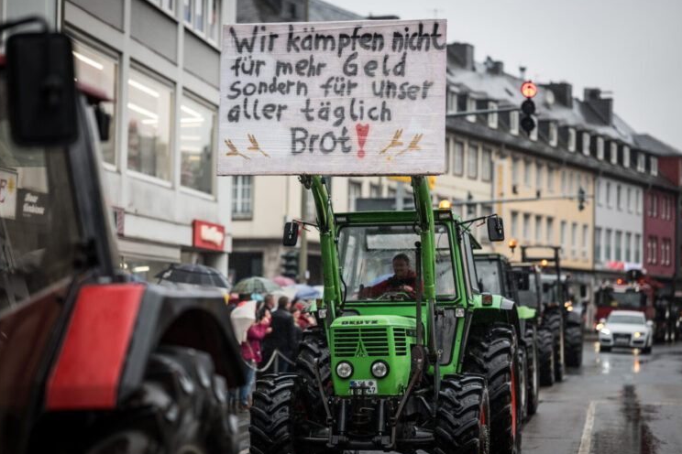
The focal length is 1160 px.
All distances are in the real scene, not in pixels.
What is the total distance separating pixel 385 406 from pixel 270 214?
37685mm

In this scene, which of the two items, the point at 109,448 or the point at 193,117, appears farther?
the point at 193,117

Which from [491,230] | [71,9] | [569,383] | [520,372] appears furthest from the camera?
[569,383]

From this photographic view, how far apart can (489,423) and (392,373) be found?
1000mm

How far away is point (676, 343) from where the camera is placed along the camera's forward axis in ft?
190

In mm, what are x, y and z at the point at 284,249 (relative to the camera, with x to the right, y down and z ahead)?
(-2307, 919, 47399)

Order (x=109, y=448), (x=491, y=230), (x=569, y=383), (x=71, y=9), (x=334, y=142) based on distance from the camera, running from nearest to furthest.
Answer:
(x=109, y=448) → (x=334, y=142) → (x=491, y=230) → (x=71, y=9) → (x=569, y=383)

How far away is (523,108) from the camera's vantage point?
2247cm

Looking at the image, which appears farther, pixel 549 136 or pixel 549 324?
pixel 549 136

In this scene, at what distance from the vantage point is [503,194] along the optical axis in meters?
64.7

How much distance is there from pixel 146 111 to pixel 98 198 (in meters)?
19.6

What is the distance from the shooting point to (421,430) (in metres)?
9.54

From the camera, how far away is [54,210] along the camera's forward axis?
4.66 metres

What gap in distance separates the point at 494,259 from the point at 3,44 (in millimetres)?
15518

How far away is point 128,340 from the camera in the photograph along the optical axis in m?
4.18

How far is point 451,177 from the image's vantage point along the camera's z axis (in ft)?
194

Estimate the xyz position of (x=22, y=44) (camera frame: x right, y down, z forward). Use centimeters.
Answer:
(-105, -60, 382)

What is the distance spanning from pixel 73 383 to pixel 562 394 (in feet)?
61.2

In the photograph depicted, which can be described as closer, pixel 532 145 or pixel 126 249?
pixel 126 249

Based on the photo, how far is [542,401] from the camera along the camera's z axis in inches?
788

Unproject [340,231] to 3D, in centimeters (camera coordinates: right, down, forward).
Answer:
(0, 4, 1103)

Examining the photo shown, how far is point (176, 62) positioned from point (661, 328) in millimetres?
38006

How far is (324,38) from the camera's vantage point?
9011 millimetres
